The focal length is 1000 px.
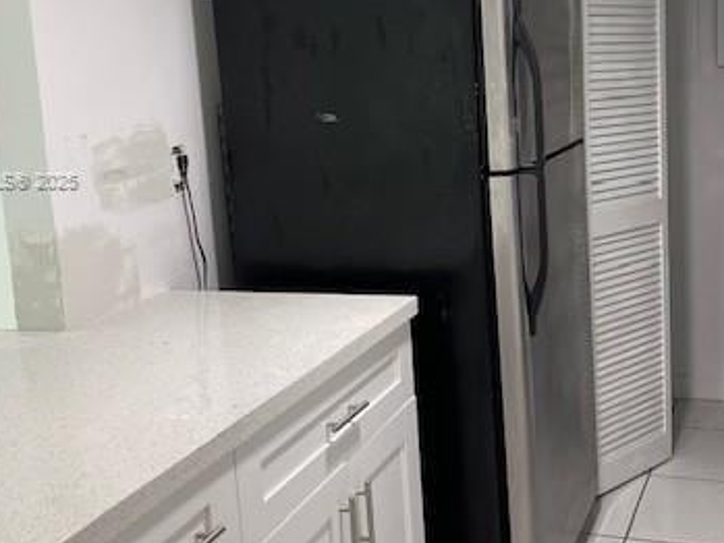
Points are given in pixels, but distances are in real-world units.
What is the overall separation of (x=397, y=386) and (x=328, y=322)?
229 millimetres

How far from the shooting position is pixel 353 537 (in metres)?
1.96

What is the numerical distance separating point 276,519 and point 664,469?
76.9 inches

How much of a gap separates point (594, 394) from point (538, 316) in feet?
2.29

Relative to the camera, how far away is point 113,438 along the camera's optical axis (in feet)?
4.91

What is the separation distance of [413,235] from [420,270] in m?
0.08

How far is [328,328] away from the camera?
198 cm

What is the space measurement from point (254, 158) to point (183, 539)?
113 centimetres

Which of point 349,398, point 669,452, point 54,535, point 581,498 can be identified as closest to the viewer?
point 54,535

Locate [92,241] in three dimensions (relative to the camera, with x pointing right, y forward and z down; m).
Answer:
(-0.57, 2.19, -0.07)

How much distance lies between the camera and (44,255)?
2.11 m

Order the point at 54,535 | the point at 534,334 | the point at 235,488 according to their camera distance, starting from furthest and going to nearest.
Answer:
the point at 534,334 → the point at 235,488 → the point at 54,535

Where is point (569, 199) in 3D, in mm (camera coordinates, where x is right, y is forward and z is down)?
(547, 2585, -188)

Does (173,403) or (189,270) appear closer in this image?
(173,403)

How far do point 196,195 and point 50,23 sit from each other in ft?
2.04

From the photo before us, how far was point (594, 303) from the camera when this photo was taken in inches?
116

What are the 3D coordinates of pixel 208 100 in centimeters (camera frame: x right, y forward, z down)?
(-39, 255, -44)

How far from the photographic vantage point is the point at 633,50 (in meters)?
2.92

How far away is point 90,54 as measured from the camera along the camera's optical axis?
2.15 metres

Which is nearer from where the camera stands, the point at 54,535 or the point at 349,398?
the point at 54,535

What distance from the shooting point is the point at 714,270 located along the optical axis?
3696mm

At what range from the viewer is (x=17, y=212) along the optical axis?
6.95 ft

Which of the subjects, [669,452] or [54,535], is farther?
[669,452]
